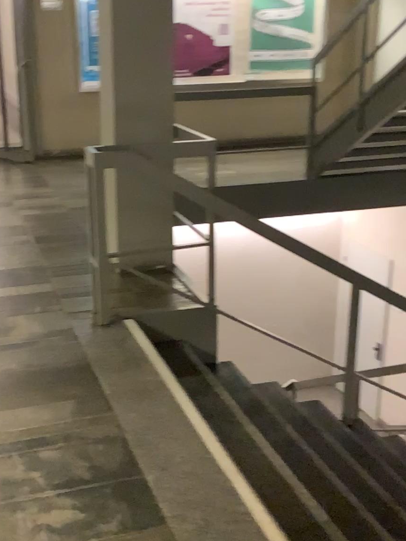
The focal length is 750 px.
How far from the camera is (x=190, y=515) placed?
7.75ft

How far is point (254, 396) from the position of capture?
390 cm

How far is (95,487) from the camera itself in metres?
2.49

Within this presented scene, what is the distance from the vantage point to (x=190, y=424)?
292 centimetres

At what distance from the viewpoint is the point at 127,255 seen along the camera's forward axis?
4381 mm

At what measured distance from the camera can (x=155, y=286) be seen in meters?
4.33

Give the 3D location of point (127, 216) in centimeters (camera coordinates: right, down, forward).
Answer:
(-45, -32, 440)

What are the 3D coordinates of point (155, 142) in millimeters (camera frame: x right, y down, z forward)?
(-281, -762, 4418)

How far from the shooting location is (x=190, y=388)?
3442 mm

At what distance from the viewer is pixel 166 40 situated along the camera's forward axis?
14.0 ft

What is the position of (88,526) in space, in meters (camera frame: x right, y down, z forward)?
(-0.35, 0.79, 2.29)

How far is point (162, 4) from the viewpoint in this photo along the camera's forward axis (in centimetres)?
419

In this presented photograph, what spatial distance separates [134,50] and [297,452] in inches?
94.7
